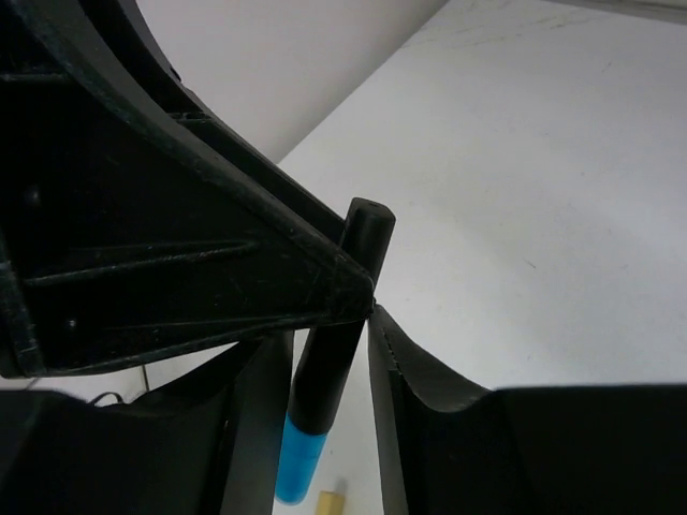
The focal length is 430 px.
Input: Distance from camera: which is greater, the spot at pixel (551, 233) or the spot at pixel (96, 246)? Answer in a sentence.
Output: I think the spot at pixel (551, 233).
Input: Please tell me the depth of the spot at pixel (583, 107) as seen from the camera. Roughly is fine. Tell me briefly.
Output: Approximately 16 inches.
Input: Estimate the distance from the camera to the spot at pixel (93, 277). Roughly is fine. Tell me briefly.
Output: Roughly 4 inches.
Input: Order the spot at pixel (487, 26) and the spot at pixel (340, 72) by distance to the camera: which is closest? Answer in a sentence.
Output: It's the spot at pixel (487, 26).
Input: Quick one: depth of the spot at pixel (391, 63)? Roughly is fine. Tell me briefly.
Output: Somewhere near 24 inches.
